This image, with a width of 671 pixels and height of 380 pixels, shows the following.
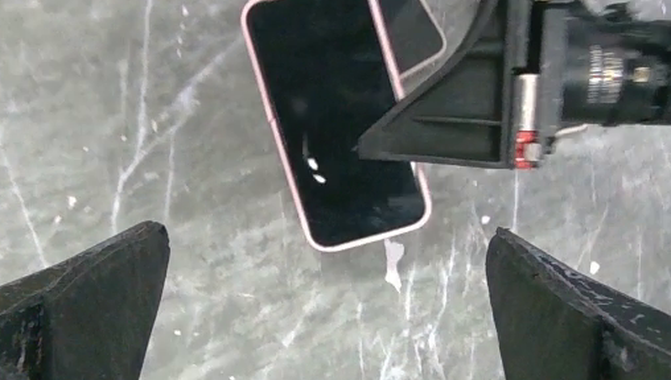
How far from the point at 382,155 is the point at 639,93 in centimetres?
13.5

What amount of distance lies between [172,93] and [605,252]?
1.181 ft

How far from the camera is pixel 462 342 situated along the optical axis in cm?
41.4

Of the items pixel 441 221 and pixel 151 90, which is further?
pixel 441 221

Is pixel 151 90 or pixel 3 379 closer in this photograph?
pixel 3 379

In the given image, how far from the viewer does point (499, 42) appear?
0.286m

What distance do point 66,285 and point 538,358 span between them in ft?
0.284

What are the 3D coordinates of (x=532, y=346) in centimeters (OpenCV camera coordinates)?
(3.8, 3.0, 11.1)

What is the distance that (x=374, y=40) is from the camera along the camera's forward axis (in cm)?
32.4

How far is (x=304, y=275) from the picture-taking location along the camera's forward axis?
1.263ft

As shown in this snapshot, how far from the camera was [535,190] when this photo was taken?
0.451 meters

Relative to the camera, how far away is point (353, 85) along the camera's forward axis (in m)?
0.328

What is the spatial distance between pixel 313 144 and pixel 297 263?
0.300 feet

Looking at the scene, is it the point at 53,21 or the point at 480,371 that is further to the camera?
the point at 480,371

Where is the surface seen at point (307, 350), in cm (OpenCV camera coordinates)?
(-1.8, 10.5, 37.9)

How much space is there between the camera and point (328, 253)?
0.391 m

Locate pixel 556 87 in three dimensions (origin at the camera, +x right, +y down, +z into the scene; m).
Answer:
(0.109, -0.051, 0.277)

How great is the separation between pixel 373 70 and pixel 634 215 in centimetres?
29.3

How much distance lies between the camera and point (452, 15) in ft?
1.472

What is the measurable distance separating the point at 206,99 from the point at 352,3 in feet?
0.395

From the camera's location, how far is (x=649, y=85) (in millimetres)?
278

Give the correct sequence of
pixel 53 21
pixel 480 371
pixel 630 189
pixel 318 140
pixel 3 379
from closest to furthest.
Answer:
pixel 3 379 → pixel 318 140 → pixel 53 21 → pixel 480 371 → pixel 630 189

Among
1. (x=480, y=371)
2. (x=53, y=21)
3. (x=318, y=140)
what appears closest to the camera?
(x=318, y=140)
